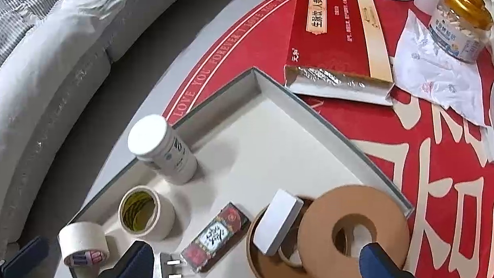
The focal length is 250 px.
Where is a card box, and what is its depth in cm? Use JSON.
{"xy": [219, 237], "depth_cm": 20.1}
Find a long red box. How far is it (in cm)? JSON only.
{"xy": [337, 30], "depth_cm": 26.5}
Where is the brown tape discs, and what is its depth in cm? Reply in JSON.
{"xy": [353, 239], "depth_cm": 19.0}
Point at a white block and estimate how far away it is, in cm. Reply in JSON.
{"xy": [278, 221], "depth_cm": 18.2}
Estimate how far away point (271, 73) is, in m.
0.280
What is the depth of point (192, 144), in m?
0.250
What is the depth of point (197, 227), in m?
0.217
